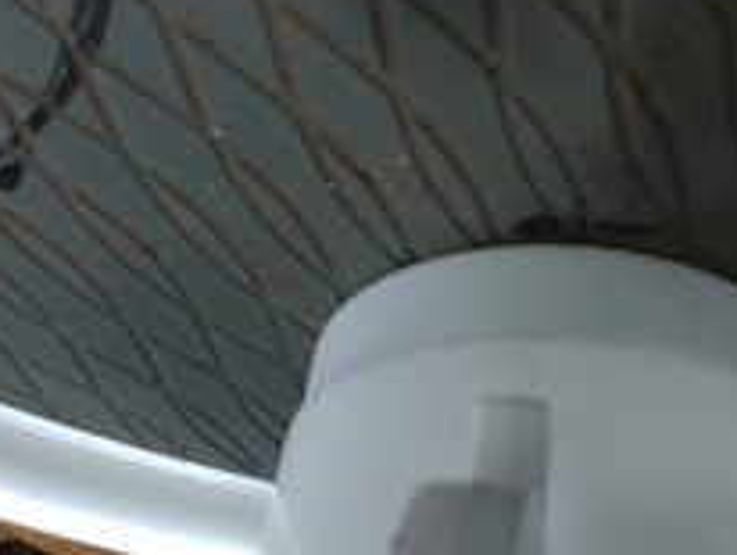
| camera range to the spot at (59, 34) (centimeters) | 9.9 |
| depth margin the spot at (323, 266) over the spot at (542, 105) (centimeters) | 2.6 |
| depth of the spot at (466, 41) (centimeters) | 9.2 |
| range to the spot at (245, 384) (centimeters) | 14.8 |
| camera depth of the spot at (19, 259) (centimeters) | 13.0 |
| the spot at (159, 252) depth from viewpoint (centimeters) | 12.6 |
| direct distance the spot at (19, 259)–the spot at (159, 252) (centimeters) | 1.7 |
